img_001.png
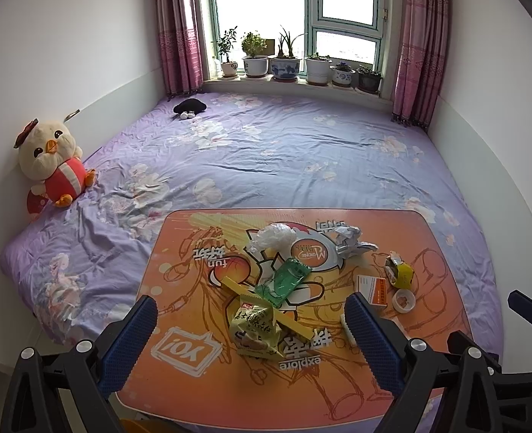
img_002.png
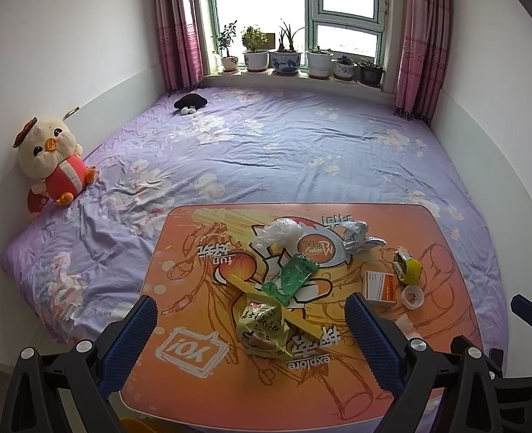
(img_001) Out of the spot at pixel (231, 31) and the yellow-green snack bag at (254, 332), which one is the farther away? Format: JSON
{"result": "spot at pixel (231, 31)"}
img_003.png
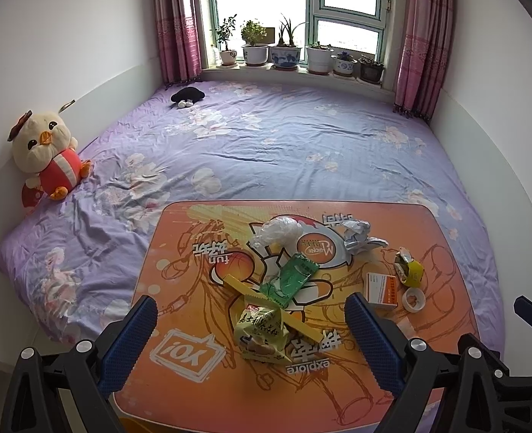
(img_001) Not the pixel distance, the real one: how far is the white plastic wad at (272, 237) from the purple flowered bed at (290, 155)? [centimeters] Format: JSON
{"result_cm": 81}
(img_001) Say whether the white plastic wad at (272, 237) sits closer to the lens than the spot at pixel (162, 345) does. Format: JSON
{"result": false}
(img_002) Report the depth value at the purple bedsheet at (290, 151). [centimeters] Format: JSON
{"result_cm": 106}
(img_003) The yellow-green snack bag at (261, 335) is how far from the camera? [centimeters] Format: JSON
{"result_cm": 24}
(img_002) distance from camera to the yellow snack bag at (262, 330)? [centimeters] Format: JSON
{"result_cm": 25}
